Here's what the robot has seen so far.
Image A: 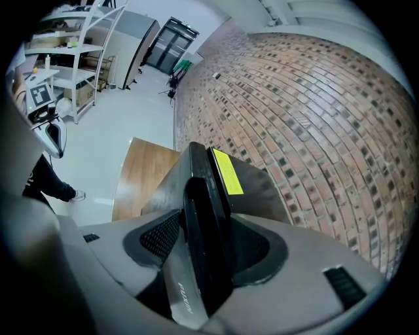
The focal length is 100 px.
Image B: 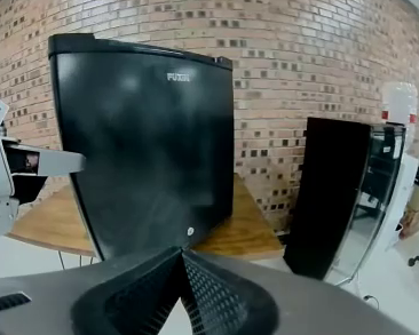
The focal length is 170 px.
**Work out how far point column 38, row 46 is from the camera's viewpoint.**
666 millimetres

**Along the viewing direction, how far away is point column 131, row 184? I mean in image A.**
450 millimetres

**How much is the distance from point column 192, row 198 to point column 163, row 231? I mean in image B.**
106 millimetres

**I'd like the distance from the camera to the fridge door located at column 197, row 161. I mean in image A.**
130 millimetres

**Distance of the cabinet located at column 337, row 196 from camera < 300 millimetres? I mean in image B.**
No

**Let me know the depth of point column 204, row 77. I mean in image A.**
1596 millimetres

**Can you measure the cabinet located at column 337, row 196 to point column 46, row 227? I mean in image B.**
1269 millimetres

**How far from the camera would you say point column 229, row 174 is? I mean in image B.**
528 millimetres

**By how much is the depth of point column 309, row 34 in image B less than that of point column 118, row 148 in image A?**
258 millimetres

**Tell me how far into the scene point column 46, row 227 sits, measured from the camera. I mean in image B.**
461 millimetres

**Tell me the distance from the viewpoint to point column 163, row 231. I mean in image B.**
359 millimetres

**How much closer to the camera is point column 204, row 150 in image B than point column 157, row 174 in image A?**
175 millimetres

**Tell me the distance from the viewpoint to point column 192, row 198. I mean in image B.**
415 millimetres

